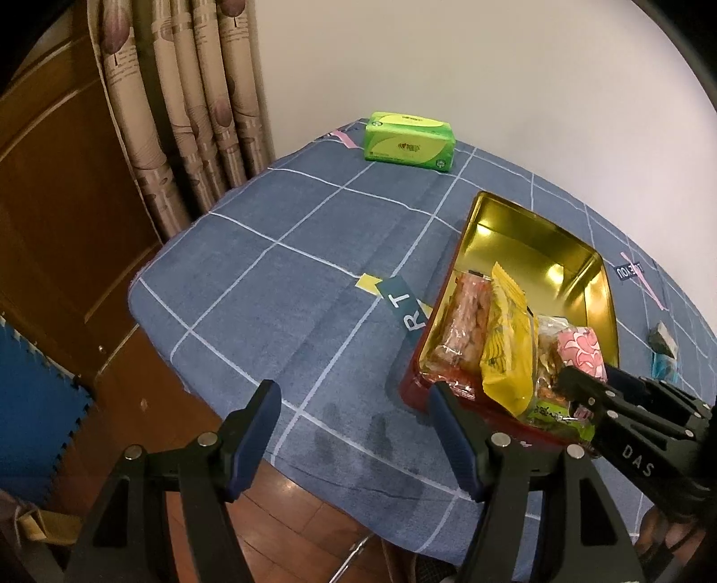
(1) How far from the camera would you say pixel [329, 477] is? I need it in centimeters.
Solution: 15.6 cm from the camera.
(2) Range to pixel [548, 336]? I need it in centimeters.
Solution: Close to 18.7 cm.
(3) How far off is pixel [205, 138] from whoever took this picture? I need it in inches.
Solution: That's 21.7 in.
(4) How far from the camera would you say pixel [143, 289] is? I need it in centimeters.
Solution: Maybe 23.8 cm.
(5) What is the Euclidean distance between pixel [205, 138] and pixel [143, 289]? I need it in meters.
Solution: Straight line: 0.558 m.
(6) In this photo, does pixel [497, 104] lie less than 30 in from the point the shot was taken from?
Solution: Yep.
